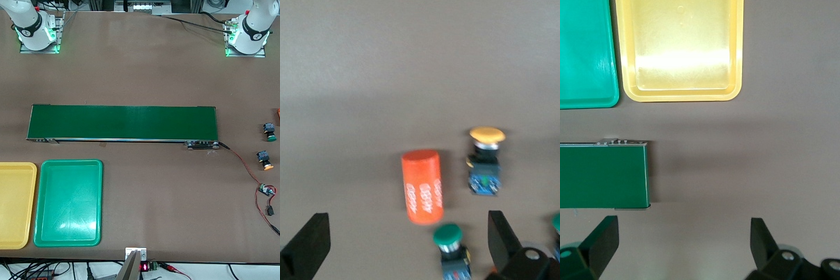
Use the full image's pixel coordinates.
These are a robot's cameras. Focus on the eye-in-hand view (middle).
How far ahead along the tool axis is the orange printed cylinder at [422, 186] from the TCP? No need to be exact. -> Something like 15 centimeters.
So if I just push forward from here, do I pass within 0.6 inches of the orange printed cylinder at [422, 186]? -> nope
